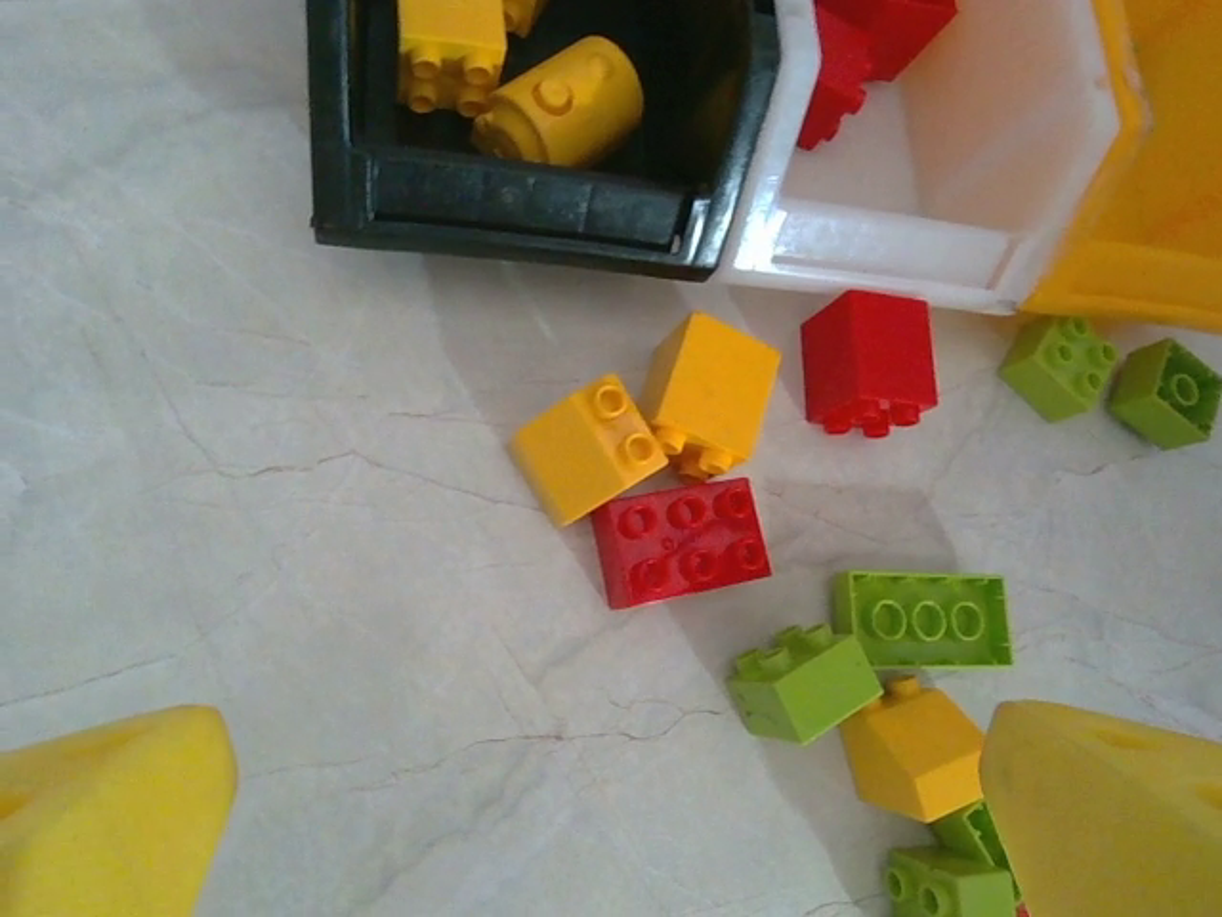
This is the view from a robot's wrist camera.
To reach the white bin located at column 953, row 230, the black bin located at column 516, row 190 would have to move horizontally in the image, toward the right.
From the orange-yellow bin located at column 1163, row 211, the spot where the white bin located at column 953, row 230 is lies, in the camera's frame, 13.2 cm to the left, 3.4 cm down and 8.0 cm back.
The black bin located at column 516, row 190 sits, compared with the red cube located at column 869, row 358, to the left in the photo.
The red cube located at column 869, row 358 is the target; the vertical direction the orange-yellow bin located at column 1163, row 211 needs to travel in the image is down.
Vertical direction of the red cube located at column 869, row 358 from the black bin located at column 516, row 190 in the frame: down
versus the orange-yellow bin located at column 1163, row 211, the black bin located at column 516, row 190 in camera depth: closer
